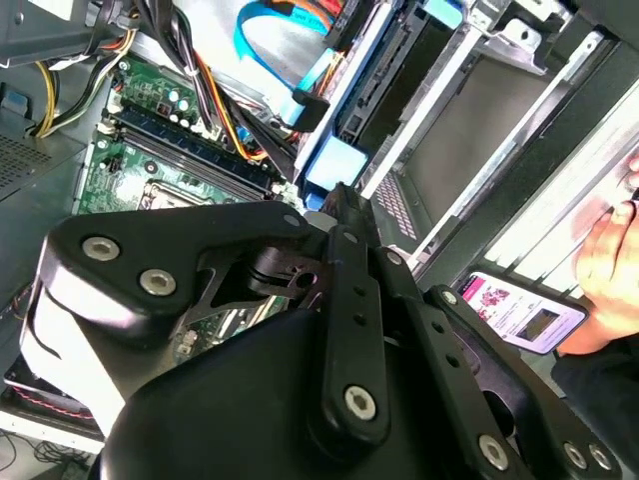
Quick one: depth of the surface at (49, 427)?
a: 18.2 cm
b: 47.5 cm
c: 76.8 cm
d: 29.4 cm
d

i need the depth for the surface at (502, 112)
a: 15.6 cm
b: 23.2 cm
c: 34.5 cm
b

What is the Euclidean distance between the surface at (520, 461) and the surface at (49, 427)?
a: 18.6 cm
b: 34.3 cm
b

